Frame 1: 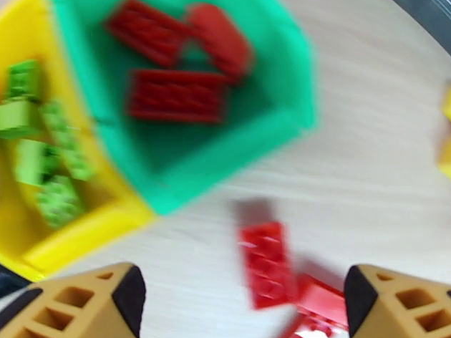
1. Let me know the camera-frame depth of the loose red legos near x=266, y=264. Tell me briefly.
Somewhere near 19.3 centimetres.
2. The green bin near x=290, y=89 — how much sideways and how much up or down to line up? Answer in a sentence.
Move the gripper 2.8 centimetres to the right and 2.3 centimetres up.
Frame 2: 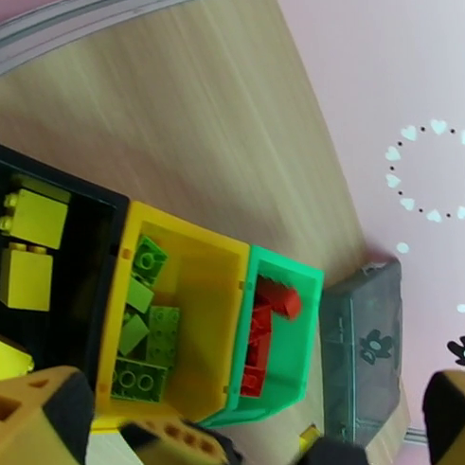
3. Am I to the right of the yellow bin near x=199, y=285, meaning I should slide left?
Yes.
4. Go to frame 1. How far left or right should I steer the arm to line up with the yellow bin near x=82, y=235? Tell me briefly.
That's 10.3 centimetres to the left.
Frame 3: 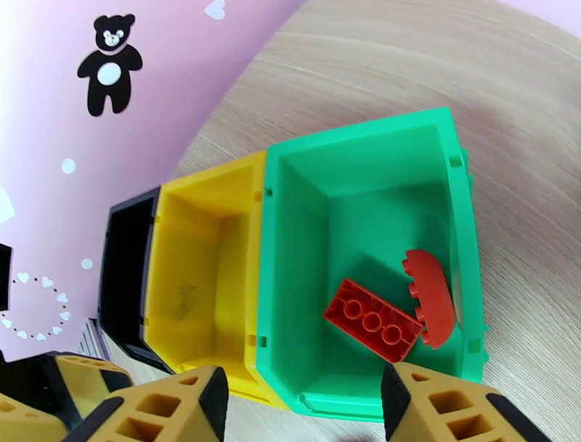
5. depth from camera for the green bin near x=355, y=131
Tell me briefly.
Around 17.2 centimetres.
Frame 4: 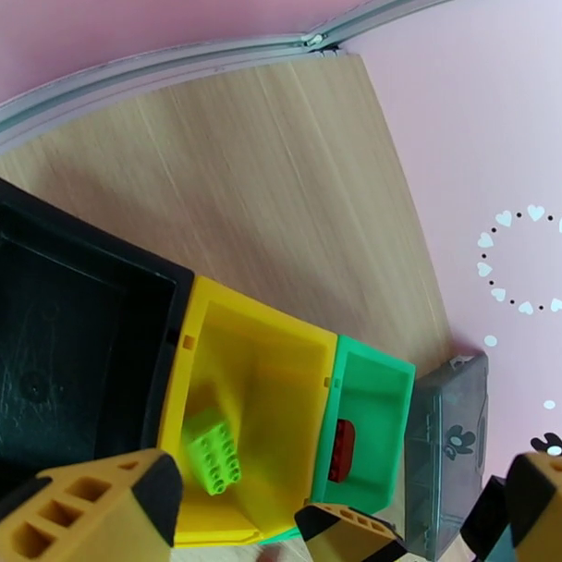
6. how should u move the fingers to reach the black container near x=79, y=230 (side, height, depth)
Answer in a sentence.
The move is 11.7 centimetres to the left, 4.3 centimetres up and 7.8 centimetres forward.
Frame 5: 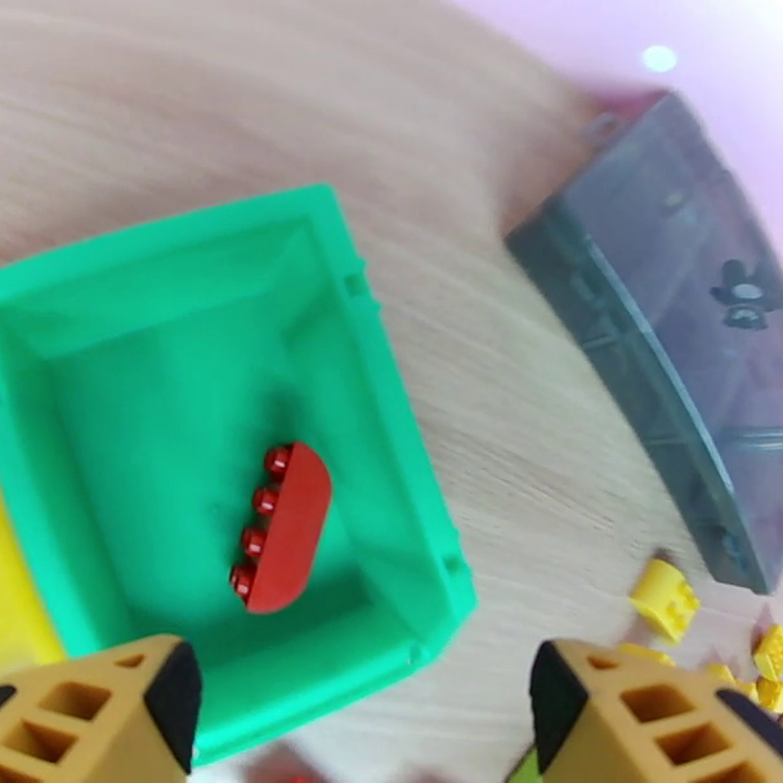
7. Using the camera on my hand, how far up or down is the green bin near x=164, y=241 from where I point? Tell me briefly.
That's 5.9 centimetres up, gripper frame.
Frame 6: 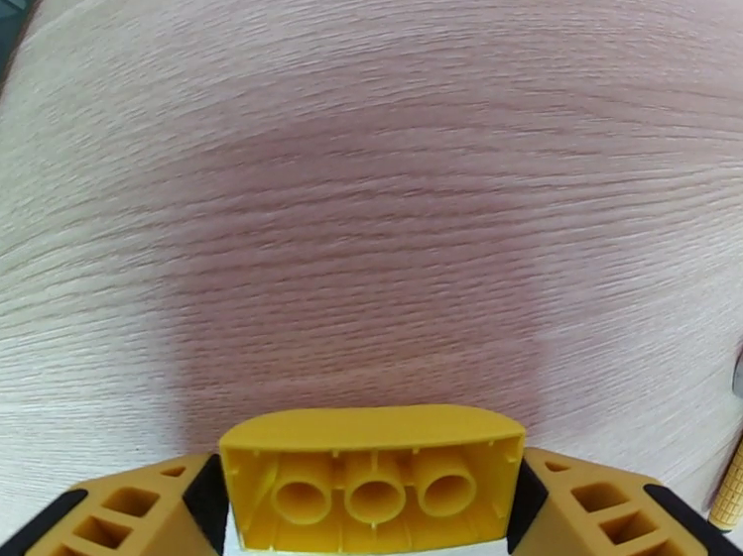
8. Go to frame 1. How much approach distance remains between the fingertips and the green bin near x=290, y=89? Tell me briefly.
About 12.1 centimetres.
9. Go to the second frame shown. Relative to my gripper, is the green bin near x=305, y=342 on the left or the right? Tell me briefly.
I'm going with right.
